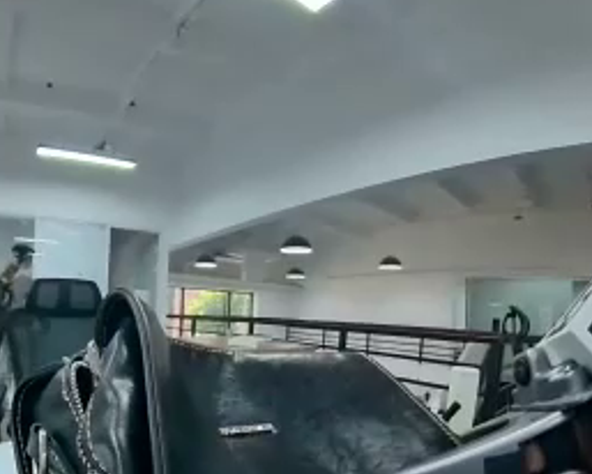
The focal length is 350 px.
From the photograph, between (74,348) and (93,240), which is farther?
(93,240)

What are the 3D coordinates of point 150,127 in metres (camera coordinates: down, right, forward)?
(-1.654, -1.937, 4.777)

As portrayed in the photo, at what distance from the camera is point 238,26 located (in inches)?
132.85

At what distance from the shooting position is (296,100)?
394.7 cm

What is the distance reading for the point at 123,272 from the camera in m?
5.357

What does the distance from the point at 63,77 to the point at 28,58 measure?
497mm

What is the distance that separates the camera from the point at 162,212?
5648mm

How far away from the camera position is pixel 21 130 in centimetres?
396.1

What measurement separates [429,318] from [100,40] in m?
6.854

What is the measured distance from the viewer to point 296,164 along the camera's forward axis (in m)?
3.834

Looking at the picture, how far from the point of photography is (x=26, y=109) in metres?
3.592

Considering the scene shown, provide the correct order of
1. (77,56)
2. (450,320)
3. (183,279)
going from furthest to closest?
(450,320), (183,279), (77,56)

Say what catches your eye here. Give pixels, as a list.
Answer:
- backpack (314, 426)

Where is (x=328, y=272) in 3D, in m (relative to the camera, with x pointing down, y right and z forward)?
(0.687, 0.644, 7.216)

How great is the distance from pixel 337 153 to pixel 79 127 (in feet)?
11.412

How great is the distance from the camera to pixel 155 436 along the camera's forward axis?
8.6 centimetres

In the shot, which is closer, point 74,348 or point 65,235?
point 74,348

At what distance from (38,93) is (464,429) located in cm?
503.0
